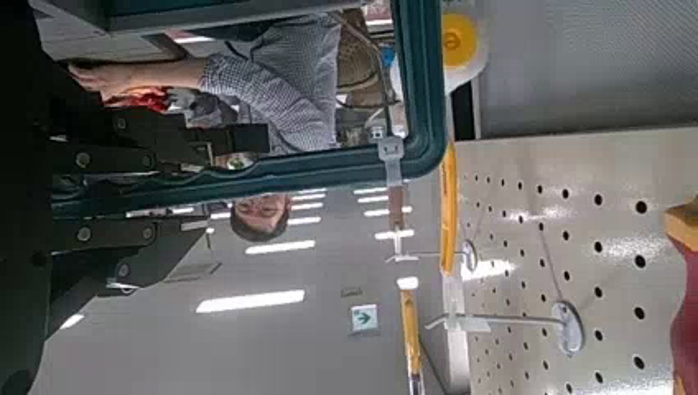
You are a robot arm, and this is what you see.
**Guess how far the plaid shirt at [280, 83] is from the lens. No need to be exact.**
Measured from the camera, the plaid shirt at [280, 83] is 0.95 meters away.

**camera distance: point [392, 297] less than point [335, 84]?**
no

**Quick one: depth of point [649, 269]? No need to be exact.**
The camera sees point [649, 269] at a depth of 0.18 meters.

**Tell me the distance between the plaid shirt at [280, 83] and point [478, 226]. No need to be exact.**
distance from the plaid shirt at [280, 83] to point [478, 226] is roughly 0.73 meters

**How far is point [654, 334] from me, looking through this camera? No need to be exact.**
The distance from the camera to point [654, 334] comes out to 0.18 meters.

